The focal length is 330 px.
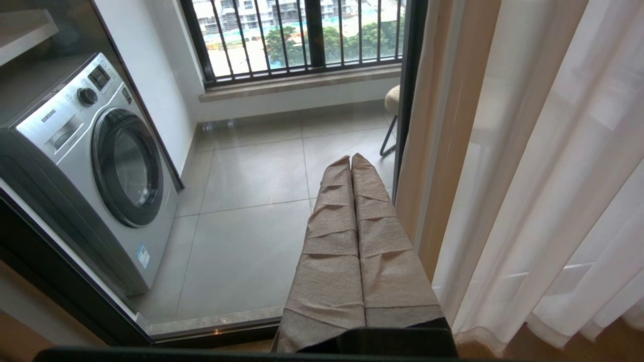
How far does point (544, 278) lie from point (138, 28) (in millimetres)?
1914

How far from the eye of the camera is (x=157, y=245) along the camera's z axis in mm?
1398

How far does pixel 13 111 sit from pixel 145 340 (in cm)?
79.9

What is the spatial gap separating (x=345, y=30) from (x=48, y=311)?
6.325 ft

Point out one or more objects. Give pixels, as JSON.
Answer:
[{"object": "sheers", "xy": [543, 176]}]

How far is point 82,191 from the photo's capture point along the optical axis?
99.5 cm

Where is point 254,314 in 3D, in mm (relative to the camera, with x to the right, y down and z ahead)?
(-253, 482, 1185)

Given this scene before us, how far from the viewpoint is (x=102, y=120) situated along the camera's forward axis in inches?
44.11

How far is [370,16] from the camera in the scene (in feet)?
6.389

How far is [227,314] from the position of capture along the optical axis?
1.186 meters

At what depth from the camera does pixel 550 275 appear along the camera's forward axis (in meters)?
0.787

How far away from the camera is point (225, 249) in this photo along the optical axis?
1472 mm

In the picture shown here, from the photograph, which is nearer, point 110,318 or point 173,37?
point 110,318

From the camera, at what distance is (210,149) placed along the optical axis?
6.530 ft

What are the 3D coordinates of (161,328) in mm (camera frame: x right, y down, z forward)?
(-572, 510, 1135)

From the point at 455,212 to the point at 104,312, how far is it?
3.361 feet

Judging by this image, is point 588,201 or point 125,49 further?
point 125,49
